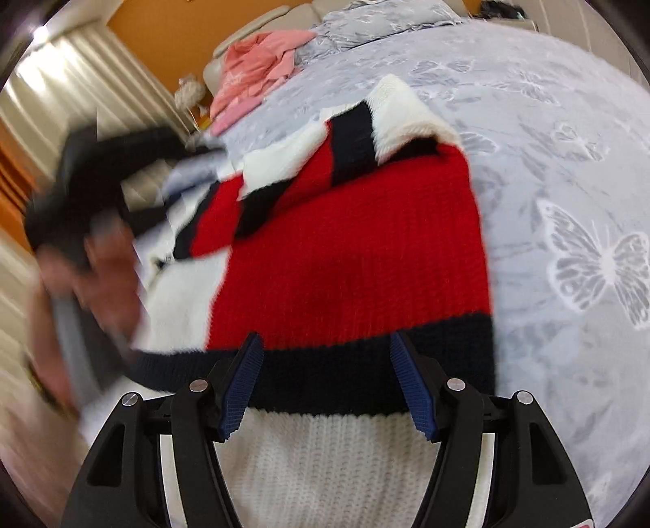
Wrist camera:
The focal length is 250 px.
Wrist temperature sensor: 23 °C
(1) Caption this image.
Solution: A gripper reaches toward a striped knit garment on a butterfly-patterned bed.
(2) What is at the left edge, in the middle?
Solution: A blurry hand holding a dark device
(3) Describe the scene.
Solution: A striped knit garment in red, black and white lies on a bed with a pale, butterfly-patterned cover. Black gripper fingers with blue pads reach in from the bottom, and a blurry hand holding a dark device is on the left. Pink fabric, a pillow, pale curtains and an orange wall are in the background.
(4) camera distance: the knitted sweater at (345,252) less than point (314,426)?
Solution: No.
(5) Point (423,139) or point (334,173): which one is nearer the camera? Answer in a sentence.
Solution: Point (423,139) is closest.
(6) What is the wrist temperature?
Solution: 23 °C
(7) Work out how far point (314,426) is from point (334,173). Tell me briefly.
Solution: Around 7.6 inches, point to point.
